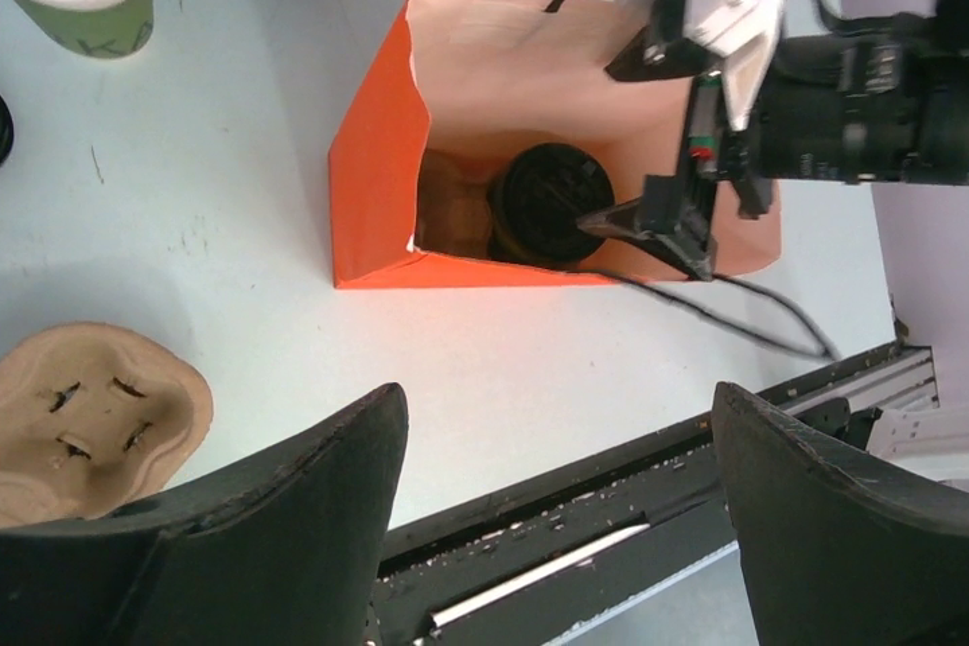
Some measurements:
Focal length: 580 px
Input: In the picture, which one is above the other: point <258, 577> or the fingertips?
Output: the fingertips
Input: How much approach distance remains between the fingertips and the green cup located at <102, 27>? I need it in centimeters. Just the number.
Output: 27.8
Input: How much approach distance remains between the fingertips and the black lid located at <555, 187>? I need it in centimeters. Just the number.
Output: 26.4
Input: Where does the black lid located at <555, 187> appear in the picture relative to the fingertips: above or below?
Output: above
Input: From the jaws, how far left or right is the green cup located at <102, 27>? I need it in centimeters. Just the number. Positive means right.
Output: -27.6
